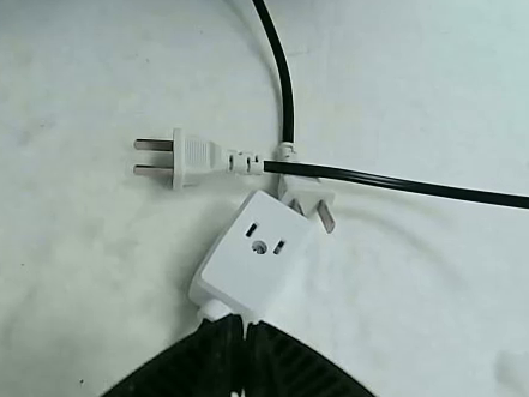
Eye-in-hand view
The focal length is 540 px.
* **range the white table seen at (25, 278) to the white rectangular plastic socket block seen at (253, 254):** 0.088 metres
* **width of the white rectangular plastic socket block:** 0.032 metres
